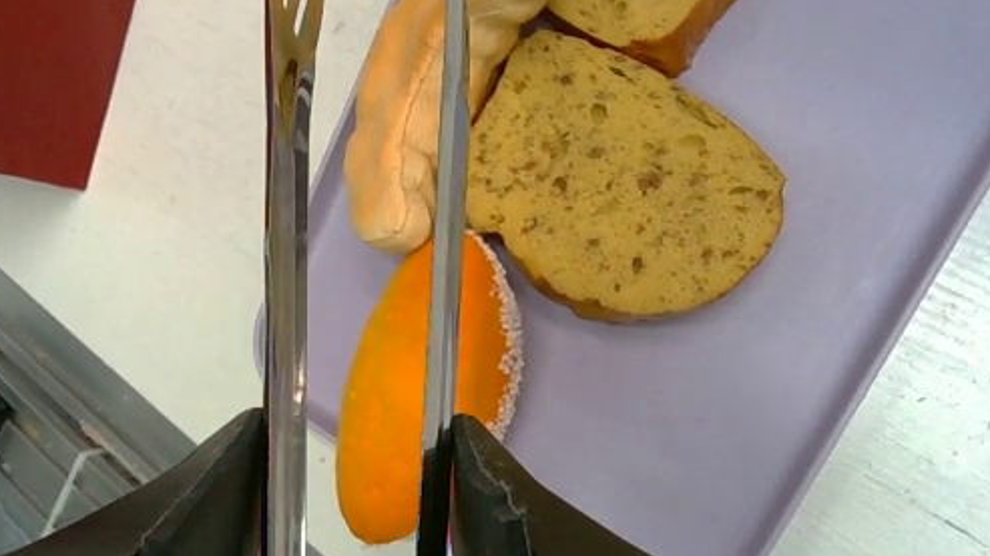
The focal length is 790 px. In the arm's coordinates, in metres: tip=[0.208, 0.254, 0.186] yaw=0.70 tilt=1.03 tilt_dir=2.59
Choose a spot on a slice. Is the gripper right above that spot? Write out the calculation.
Slice: at (627, 195)
Going straight down, the gripper lands at: (578, 415)
Error right in the image ≈ 0.024 m
Error up in the image ≈ 0.075 m
Image right, in the arm's axes = (cos(yaw), sin(yaw)) = (cos(0.70), sin(0.70)) = (0.765, 0.644)
Image up, in the arm's axes = (-sin(yaw), cos(yaw)) = (-0.644, 0.765)
Move = error right · image right + error up · image up = 0.024 · (0.765, 0.644) + 0.075 · (-0.644, 0.765) = (-0.030, 0.073) m
Target = tip + move = (0.208, 0.254) + (-0.030, 0.073) = (0.178, 0.327) m
Length of the move = √((-0.030)² + 0.073²) = 0.079 m
Lined up (within 0.02 m)? 0.079 ≥ 0.02, so no
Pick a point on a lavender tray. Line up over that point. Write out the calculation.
Lavender tray: at (874, 53)
Going straight down, the gripper lands at: (578, 415)
Error right in the image ≈ 0.100 m
Error up in the image ≈ 0.120 m
Image right, in the arm's axes = (cos(yaw), sin(yaw)) = (cos(0.70), sin(0.70)) = (0.765, 0.644)
Image up, in the arm's axes = (-sin(yaw), cos(yaw)) = (-0.644, 0.765)
Move = error right · image right + error up · image up = 0.100 · (0.765, 0.644) + 0.120 · (-0.644, 0.765) = (-0.001, 0.156) m
Target = tip + move = (0.208, 0.254) + (-0.001, 0.156) = (0.207, 0.410) m
Length of the move = √((-0.001)² + 0.156²) = 0.156 m
Already lined up (within 0.02 m)? 0.156 ≥ 0.02, so no
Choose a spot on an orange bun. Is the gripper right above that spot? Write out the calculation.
Orange bun: at (382, 406)
Going straight down, the gripper lands at: (578, 415)
Error right in the image ≈ -0.056 m
Error up in the image ≈ 0.003 m
Image right, in the arm's axes = (cos(yaw), sin(yaw)) = (cos(0.70), sin(0.70)) = (0.765, 0.644)
Image up, in the arm's axes = (-sin(yaw), cos(yaw)) = (-0.644, 0.765)
Move = error right · image right + error up · image up = -0.056 · (0.765, 0.644) + 0.003 · (-0.644, 0.765) = (-0.045, -0.034) m
Target = tip + move = (0.208, 0.254) + (-0.045, -0.034) = (0.163, 0.220) m
Length of the move = √((-0.045)² + (-0.034)²) = 0.056 m
Lined up (within 0.02 m)? 0.056 ≥ 0.02, so no
